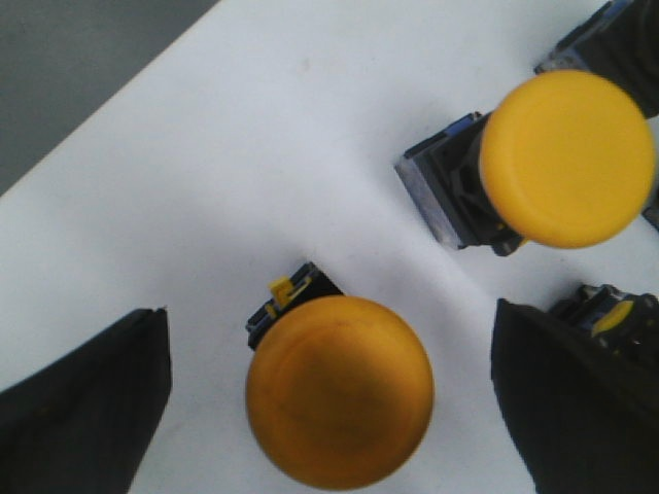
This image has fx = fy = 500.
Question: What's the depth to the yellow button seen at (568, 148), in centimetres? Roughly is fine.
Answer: 11 cm

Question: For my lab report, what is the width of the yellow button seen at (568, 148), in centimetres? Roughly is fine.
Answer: 4 cm

